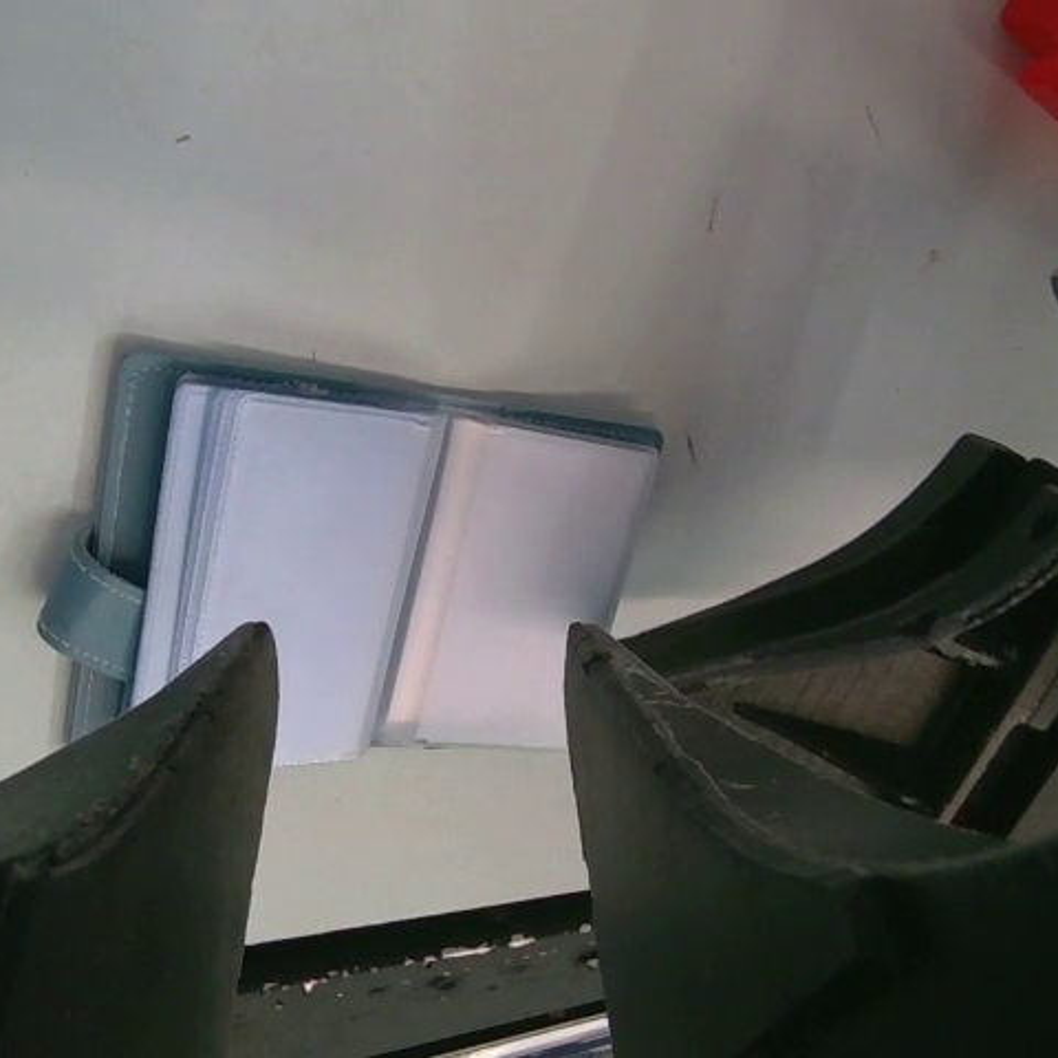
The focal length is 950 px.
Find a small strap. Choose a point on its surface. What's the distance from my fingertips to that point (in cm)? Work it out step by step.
Where the fingertips would meet: pixel (418, 646), depth ≈ 14.9 cm
Small strap: pixel (95, 605), depth ≈ 21.0 cm
Forward = object depth - fingertip depth = 21.0 - 14.9 = 6.1 cm
Right of the fingertips ≈ -7.2 cm
Down from the fingertips ≈ -0.2 cm
Straight-line distance = √(forward² + right² + down²) = √(6.1² + (-7.2)² + (-0.2)²) = 9.4 cm
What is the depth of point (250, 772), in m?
0.12
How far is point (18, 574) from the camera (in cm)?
21.2
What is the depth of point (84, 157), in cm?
19.1
